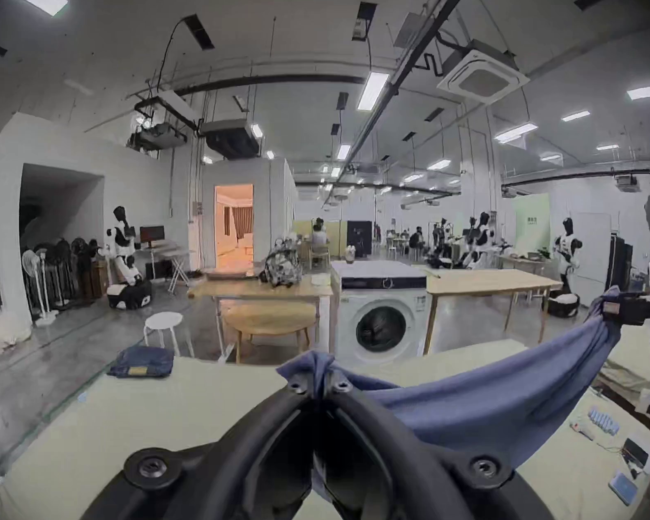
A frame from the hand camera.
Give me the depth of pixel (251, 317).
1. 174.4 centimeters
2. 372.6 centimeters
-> 1
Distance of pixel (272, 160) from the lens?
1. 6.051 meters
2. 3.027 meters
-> 1
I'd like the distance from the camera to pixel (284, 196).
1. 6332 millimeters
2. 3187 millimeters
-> 1
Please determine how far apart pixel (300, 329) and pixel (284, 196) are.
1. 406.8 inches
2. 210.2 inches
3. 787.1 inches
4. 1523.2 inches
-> 2
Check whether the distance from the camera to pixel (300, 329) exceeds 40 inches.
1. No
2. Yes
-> 2
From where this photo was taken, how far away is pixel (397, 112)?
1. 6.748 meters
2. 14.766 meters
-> 1
